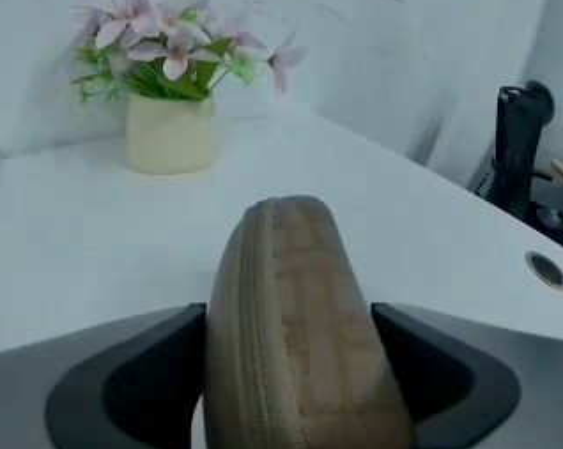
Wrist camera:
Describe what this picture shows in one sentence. A gripper with dark pads holds a brown, patterned item with a zip-like strip along it above a white table, with a pot of pink flowers behind it and a black device off to the right.
Work out which of the spot at (x=477, y=50) and the spot at (x=114, y=91) is closer to the camera. the spot at (x=114, y=91)
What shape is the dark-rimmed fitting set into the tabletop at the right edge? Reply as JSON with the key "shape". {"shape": "round"}
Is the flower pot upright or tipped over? Upright
